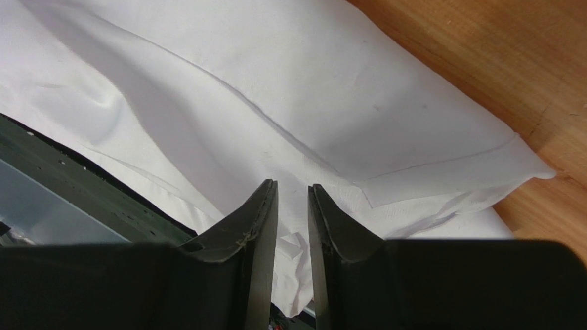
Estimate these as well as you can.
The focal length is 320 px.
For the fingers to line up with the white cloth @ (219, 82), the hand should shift 35 mm left.
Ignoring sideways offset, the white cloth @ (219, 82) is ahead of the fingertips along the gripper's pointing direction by 41 mm.
